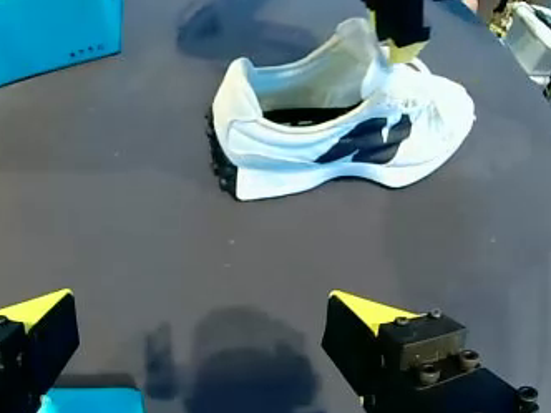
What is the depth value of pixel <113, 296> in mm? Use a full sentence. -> Looking through the camera, pixel <113, 296> is about 274 mm away.
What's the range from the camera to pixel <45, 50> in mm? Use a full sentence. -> Pixel <45, 50> sits 355 mm from the camera.
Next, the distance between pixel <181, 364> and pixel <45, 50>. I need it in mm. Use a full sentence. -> As the crow flies, pixel <181, 364> to pixel <45, 50> is 415 mm.
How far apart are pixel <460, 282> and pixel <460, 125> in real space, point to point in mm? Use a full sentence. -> Measured in 3D, the distance from pixel <460, 282> to pixel <460, 125> is 153 mm.
